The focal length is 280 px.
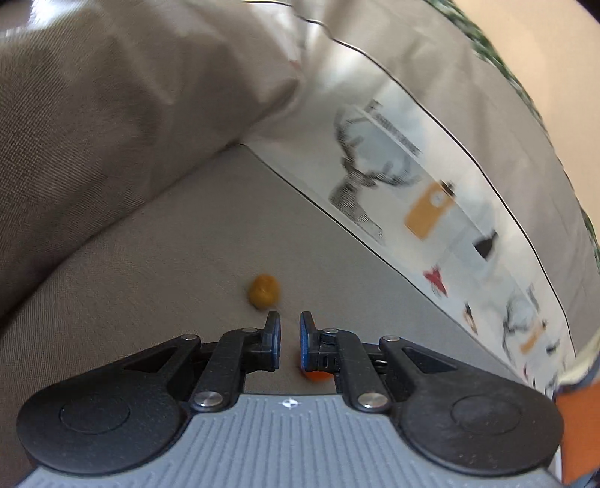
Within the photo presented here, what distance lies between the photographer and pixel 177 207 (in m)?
0.226

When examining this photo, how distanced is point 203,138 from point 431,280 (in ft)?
1.565

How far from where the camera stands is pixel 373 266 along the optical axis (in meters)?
0.399

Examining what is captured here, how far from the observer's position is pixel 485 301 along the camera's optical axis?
0.559 metres

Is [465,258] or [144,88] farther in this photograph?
[465,258]

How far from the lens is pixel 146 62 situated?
102mm

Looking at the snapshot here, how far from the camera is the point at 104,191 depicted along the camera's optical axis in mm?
129

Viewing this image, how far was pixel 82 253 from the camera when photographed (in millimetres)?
138

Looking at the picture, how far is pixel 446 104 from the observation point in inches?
16.07

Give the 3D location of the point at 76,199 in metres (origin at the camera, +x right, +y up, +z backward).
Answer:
(-0.109, 0.026, -0.109)

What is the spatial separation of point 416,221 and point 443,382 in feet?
1.619

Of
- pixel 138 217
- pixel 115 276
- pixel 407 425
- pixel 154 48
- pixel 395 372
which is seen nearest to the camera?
pixel 407 425

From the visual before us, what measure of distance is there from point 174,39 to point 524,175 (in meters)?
0.659

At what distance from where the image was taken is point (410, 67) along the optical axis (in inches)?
15.19

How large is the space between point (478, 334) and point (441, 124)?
44.7 centimetres

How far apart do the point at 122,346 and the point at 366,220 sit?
41.8 centimetres

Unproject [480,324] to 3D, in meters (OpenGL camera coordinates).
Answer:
(0.442, -0.174, -0.533)

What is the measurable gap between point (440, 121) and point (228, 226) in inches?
16.82

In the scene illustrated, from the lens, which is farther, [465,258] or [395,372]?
[465,258]

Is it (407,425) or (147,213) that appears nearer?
(407,425)

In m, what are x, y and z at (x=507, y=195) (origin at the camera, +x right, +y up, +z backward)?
(0.459, 0.117, -0.459)

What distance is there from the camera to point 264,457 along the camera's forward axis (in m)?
0.043

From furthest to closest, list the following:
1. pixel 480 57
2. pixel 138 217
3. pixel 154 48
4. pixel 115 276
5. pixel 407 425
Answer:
pixel 480 57, pixel 138 217, pixel 115 276, pixel 154 48, pixel 407 425
